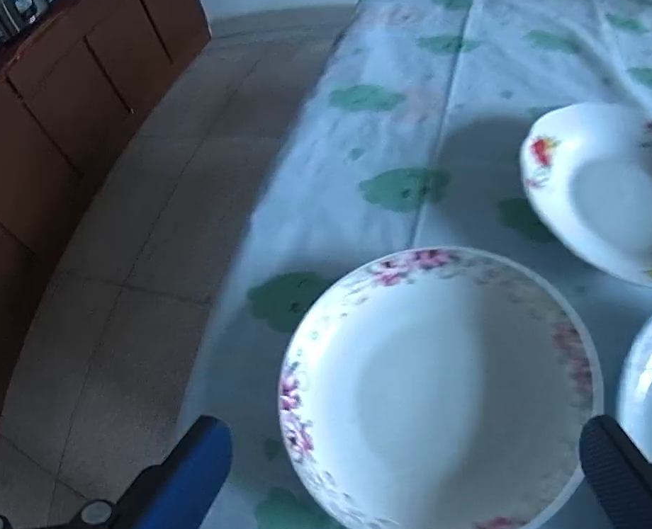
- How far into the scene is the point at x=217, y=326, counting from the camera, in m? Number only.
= 0.299
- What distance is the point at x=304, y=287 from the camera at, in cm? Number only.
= 29.8
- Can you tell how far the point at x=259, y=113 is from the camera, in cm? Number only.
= 174.8
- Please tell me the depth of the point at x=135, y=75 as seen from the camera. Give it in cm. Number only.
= 184.4
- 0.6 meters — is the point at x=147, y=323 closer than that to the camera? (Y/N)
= N.
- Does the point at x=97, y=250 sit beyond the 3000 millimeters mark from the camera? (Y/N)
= N.
